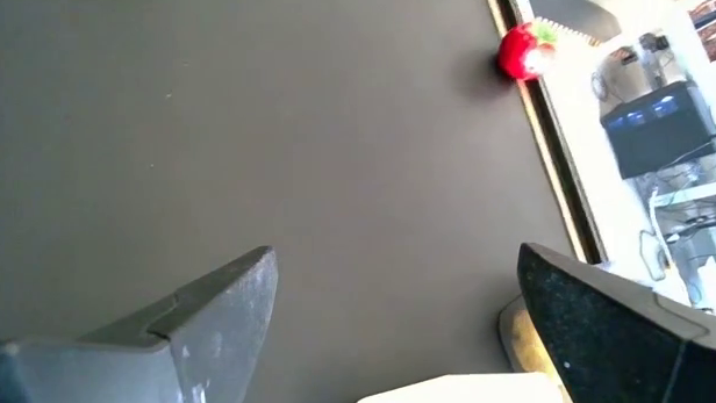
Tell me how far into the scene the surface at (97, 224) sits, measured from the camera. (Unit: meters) 0.219 meters.
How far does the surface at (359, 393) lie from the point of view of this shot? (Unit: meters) It's roughly 0.273 meters from the lens.
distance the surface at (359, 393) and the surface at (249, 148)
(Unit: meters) Just about 0.198 meters.
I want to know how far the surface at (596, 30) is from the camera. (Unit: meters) 2.739 meters.
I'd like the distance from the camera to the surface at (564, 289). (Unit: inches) The depth is 3.4 inches.
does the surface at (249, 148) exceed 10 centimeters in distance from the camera Yes
